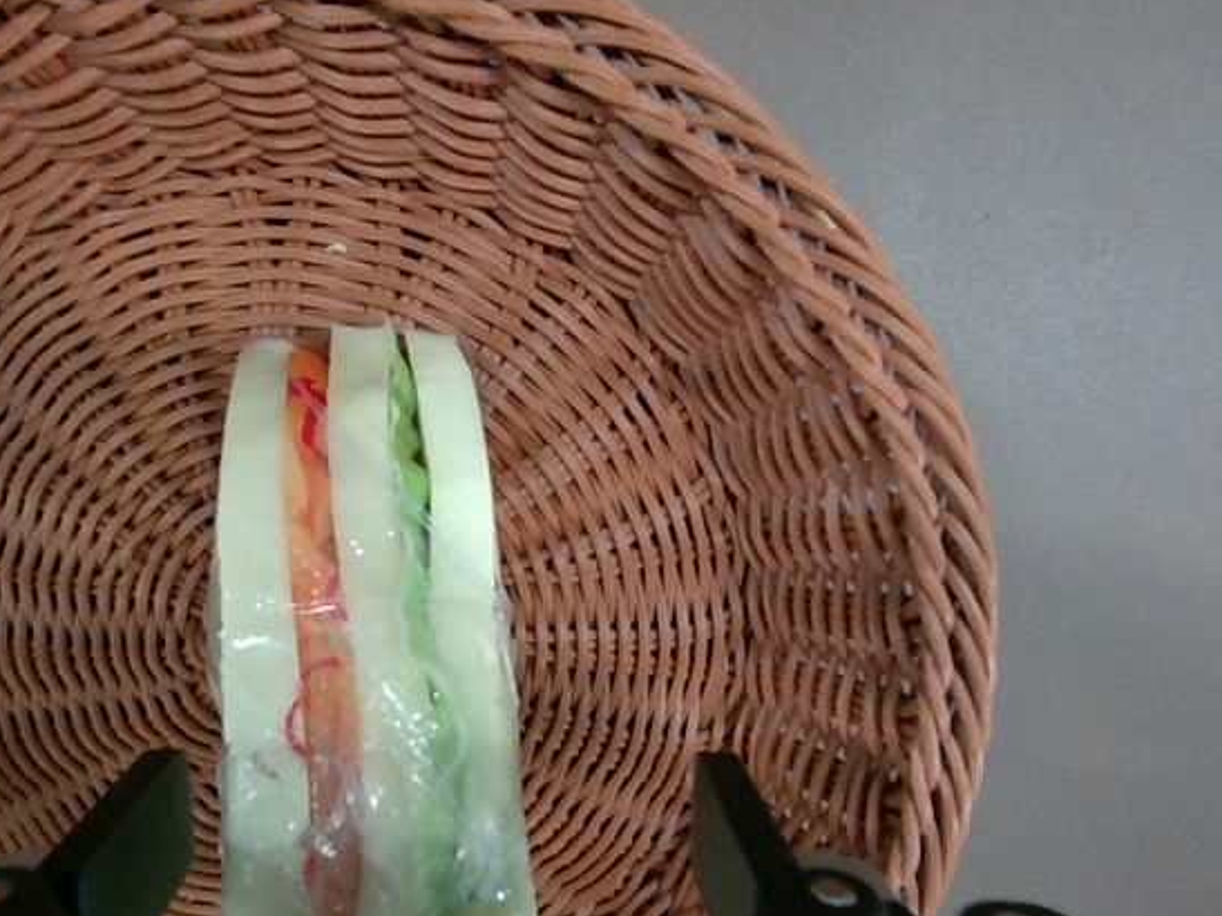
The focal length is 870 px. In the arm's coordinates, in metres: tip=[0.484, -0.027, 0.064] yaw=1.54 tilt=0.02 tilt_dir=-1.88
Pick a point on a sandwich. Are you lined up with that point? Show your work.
Sandwich: at (380, 680)
Spot straight below the gripper: (448, 767)
Gap right in the picture ≈ -0.010 m
Gap up in the picture ≈ 0.023 m
Picture right, in the arm's axes = (cos(yaw), sin(yaw)) = (cos(1.54), sin(1.54)) = (0.031, 1.000)
Picture up, in the arm's axes = (-sin(yaw), cos(yaw)) = (-1.000, 0.031)
Move = gap right · picture right + gap up · picture up = -0.010 · (0.031, 1.000) + 0.023 · (-1.000, 0.031) = (-0.023, -0.009) m
Goal = tip + move = (0.484, -0.027) + (-0.023, -0.009) = (0.461, -0.036) m
Length of the move = √((-0.023)² + (-0.009)²) = 0.025 m
Lined up (within 0.02 m)? 0.025 ≥ 0.02, so no
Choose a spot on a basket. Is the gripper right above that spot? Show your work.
Basket: at (731, 389)
Spot straight below the gripper: (448, 767)
Gap right in the picture ≈ 0.060 m
Gap up in the picture ≈ 0.068 m
Picture right, in the arm's axes = (cos(yaw), sin(yaw)) = (cos(1.54), sin(1.54)) = (0.031, 1.000)
Picture up, in the arm's axes = (-sin(yaw), cos(yaw)) = (-1.000, 0.031)
Move = gap right · picture right + gap up · picture up = 0.060 · (0.031, 1.000) + 0.068 · (-1.000, 0.031) = (-0.066, 0.062) m
Goal = tip + move = (0.484, -0.027) + (-0.066, 0.062) = (0.418, 0.035) m
Length of the move = √((-0.066)² + 0.062²) = 0.091 m
Lined up (within 0.02 m)? 0.091 ≥ 0.02, so no
